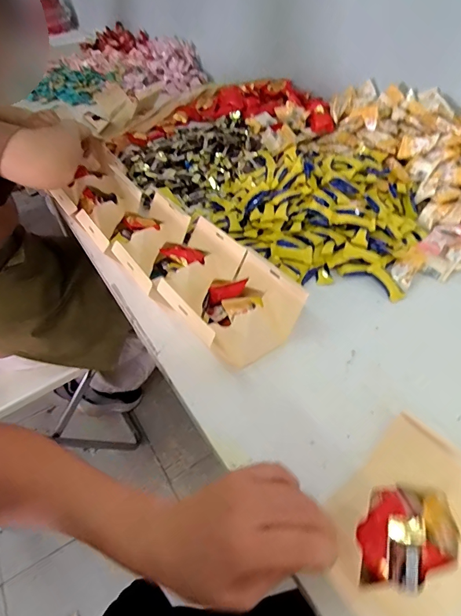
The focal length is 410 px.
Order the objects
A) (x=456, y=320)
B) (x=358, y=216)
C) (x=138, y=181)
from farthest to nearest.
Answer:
(x=138, y=181) → (x=358, y=216) → (x=456, y=320)

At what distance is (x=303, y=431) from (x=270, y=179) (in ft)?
1.564

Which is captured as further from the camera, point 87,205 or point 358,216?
point 87,205

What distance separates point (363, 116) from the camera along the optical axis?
82.5 cm

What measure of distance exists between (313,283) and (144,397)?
881 mm

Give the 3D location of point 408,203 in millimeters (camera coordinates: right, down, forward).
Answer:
(304, -179, 695)

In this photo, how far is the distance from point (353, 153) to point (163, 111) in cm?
63.3

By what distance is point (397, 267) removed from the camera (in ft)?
1.964

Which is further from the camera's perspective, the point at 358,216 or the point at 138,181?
the point at 138,181

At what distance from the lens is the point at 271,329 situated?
49.6 cm

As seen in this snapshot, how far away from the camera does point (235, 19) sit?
148.1 centimetres

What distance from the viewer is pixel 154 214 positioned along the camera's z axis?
2.342ft

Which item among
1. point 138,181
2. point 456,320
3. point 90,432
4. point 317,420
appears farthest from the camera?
point 90,432

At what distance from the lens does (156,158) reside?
2.929 ft

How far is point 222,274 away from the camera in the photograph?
59.6 centimetres

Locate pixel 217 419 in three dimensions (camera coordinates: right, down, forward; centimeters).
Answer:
(-1.5, 12.4, 45.2)

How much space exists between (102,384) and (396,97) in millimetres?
977

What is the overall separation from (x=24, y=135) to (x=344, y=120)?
25.59 inches

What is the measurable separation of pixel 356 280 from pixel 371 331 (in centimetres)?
10.1

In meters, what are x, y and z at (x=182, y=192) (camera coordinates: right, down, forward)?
(-0.097, -0.235, 0.824)

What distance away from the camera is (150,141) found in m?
1.020

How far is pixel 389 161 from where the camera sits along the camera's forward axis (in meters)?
0.769

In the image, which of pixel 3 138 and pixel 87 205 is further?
pixel 87 205
